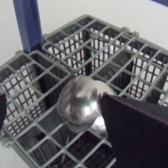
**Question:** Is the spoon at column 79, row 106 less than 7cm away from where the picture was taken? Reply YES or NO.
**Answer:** NO.

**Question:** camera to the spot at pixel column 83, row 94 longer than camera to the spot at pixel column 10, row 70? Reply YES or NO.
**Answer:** NO.

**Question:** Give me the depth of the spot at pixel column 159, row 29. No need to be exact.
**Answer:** ~39cm.

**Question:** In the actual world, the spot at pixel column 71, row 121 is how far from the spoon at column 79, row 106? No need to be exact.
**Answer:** ~1cm.

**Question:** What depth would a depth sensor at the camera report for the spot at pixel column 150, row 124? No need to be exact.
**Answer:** ~7cm.

